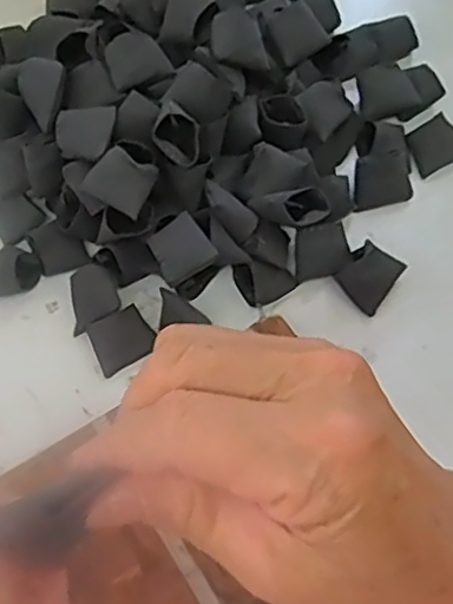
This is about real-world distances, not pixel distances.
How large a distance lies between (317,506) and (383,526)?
0.68 inches

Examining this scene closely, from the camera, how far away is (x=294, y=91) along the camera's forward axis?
1.672 feet

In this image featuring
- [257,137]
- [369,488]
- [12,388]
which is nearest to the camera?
[369,488]

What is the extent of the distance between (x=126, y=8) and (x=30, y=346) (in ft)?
0.882

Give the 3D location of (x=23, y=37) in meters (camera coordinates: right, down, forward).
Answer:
(-0.160, -0.207, 0.530)

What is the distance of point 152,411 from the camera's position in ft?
0.552

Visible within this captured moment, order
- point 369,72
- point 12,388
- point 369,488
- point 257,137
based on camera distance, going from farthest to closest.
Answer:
point 369,72 → point 257,137 → point 12,388 → point 369,488

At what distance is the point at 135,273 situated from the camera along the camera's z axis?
457 millimetres

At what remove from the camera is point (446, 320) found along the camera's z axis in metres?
0.480

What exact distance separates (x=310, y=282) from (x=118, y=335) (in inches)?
5.21

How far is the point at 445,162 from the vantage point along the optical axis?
0.527 metres

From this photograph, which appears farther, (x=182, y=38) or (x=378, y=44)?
(x=378, y=44)

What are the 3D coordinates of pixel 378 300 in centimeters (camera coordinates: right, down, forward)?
(9.9, -0.1, 47.3)

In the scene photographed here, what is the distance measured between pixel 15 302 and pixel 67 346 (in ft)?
0.161

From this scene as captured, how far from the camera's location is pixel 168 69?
0.462 metres

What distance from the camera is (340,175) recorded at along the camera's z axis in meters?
0.512

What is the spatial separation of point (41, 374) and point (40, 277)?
68 mm

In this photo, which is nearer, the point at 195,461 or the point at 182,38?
the point at 195,461

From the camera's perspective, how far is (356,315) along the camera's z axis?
46.7 centimetres

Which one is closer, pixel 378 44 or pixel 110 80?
pixel 110 80

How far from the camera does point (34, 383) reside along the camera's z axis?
432 mm

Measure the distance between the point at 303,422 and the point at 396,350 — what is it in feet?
1.057

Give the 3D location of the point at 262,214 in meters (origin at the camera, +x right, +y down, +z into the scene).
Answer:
(0.022, -0.056, 0.454)
